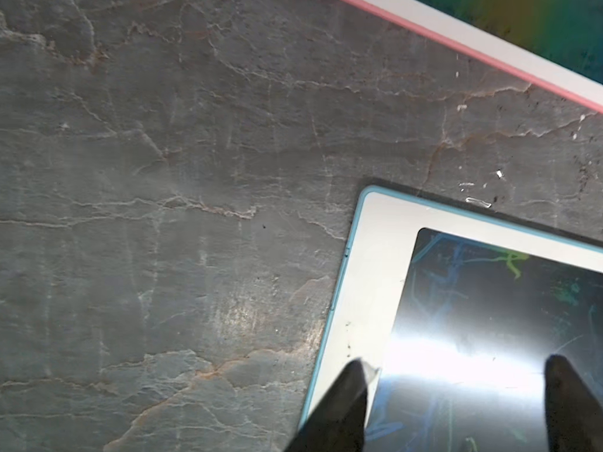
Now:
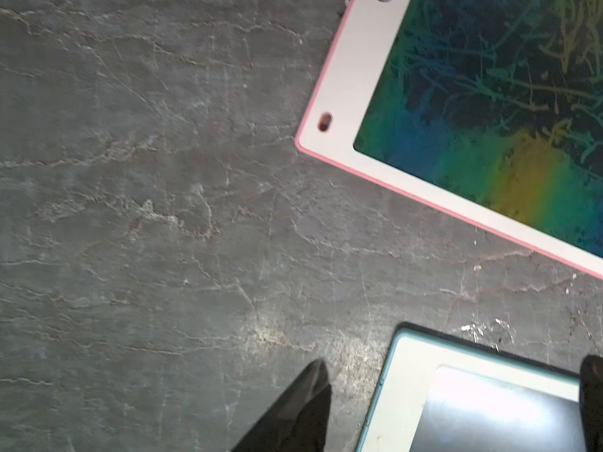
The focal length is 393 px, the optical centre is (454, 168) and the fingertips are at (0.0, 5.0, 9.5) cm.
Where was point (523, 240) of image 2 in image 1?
[518, 67]
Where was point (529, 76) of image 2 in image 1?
out of view
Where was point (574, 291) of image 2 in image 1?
[583, 136]
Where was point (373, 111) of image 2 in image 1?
out of view
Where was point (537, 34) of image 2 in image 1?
out of view
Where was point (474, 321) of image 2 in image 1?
[461, 176]
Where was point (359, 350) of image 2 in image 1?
[316, 216]
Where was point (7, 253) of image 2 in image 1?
out of view
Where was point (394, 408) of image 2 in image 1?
[366, 287]
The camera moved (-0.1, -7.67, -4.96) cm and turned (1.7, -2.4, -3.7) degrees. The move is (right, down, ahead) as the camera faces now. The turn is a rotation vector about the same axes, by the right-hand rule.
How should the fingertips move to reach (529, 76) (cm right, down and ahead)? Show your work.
Same point in image 1: out of view, so can't triangulate
Estimated depth ≈ 23.2 cm
Right of the camera ≈ 4.4 cm
Down from the camera ≈ -5.1 cm
From the fingertips = (right, down, depth) − fingertips = (4.4, -5.1, 23.2) − (0.0, 5.0, 9.5) = (4.4, -10.1, 13.7) cm
Would the fingertips close on that exact spot? no
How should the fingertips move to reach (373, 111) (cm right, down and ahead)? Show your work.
Same point in image 1: out of view, so can't triangulate
Estimated depth ≈ 21.8 cm
Right of the camera ≈ -4.5 cm
Down from the camera ≈ -2.9 cm
From the fingertips = (right, down, depth) − fingertips = (-4.5, -2.9, 21.8) − (0.0, 5.0, 9.5) = (-4.5, -7.9, 12.3) cm
Would the fingertips close on that exact spot? no
